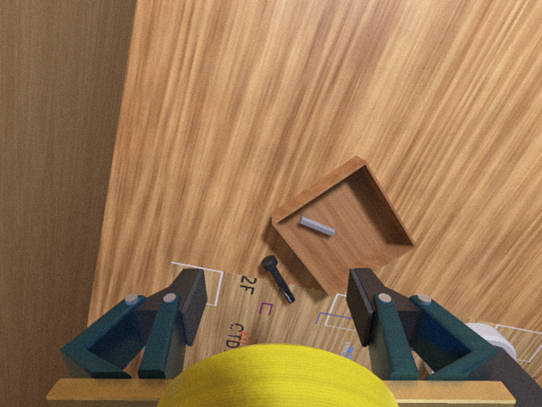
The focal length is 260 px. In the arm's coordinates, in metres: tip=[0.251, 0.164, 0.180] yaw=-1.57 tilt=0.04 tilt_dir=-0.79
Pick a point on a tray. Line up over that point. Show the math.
Tray: pixel (351, 222)
Spot straight below the gripper: (271, 201)
Offset right in the picture ≈ 0.072 m
Offset up in the picture ≈ -0.020 m
Picture right, in the arm's axes = (cos(yaw), sin(yaw)) = (cos(-1.57), sin(-1.57)) = (0.001, -1.000)
Picture up, in the arm's axes = (-sin(yaw), cos(yaw)) = (1.000, 0.001)
Move = offset right * picture right + offset up * picture up = 0.072 * (0.001, -1.000) + (-0.020) * (1.000, 0.001) = (-0.020, -0.072) m
New position = tip + move = (0.251, 0.164) + (-0.020, -0.072) = (0.231, 0.092) m
Length of the move = sqrt((-0.020)^2 + (-0.072)^2) = 0.075 m
Lined up to begin with (within 0.02 m)? 0.075 >= 0.02, so no
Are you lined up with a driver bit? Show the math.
Driver bit: pixel (317, 226)
Spot straight below the gripper: (271, 201)
Offset right in the picture ≈ 0.040 m
Offset up in the picture ≈ -0.021 m
Picture right, in the arm's axes = (cos(yaw), sin(yaw)) = (cos(-1.57), sin(-1.57)) = (0.001, -1.000)
Picture up, in the arm's axes = (-sin(yaw), cos(yaw)) = (1.000, 0.001)
Move = offset right * picture right + offset up * picture up = 0.040 * (0.001, -1.000) + (-0.021) * (1.000, 0.001) = (-0.021, -0.040) m
New position = tip + move = (0.251, 0.164) + (-0.021, -0.040) = (0.230, 0.124) m
Length of the move = sqrt((-0.021)^2 + (-0.040)^2) = 0.045 m
Lined up (within 0.02 m)? 0.045 >= 0.02, so no
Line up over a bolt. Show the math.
Bolt: pixel (271, 266)
Spot straight below the gripper: (271, 201)
Offset right in the picture ≈ -0.001 m
Offset up in the picture ≈ -0.057 m
Picture right, in the arm's axes = (cos(yaw), sin(yaw)) = (cos(-1.57), sin(-1.57)) = (0.001, -1.000)
Picture up, in the arm's axes = (-sin(yaw), cos(yaw)) = (1.000, 0.001)
Move = offset right * picture right + offset up * picture up = -0.001 * (0.001, -1.000) + (-0.057) * (1.000, 0.001) = (-0.057, 0.001) m
New position = tip + move = (0.251, 0.164) + (-0.057, 0.001) = (0.194, 0.165) m
Length of the move = sqrt((-0.057)^2 + 0.001^2) = 0.057 m
Lined up to begin with (within 0.02 m)? 0.057 >= 0.02, so no
